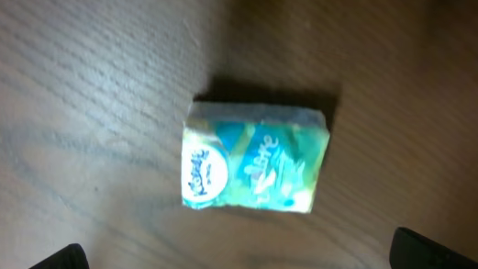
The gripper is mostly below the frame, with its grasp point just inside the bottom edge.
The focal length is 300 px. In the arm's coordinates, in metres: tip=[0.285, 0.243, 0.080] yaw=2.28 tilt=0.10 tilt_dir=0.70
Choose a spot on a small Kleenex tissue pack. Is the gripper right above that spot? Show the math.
Small Kleenex tissue pack: at (255, 144)
Where the gripper would land: (230, 164)
Offset right in the image ≈ 0.012 m
Offset up in the image ≈ 0.009 m
Image right, in the arm's axes = (cos(yaw), sin(yaw)) = (cos(2.28), sin(2.28)) = (-0.651, 0.759)
Image up, in the arm's axes = (-sin(yaw), cos(yaw)) = (-0.759, -0.651)
Move = offset right × image right + offset up × image up = 0.012 × (-0.651, 0.759) + 0.009 × (-0.759, -0.651) = (-0.015, 0.003) m
Target = tip + move = (0.285, 0.243) + (-0.015, 0.003) = (0.270, 0.246) m
Length of the move = √((-0.015)² + 0.003²) = 0.015 m
Lined up (within 0.02 m)? 0.015 < 0.02, so yes
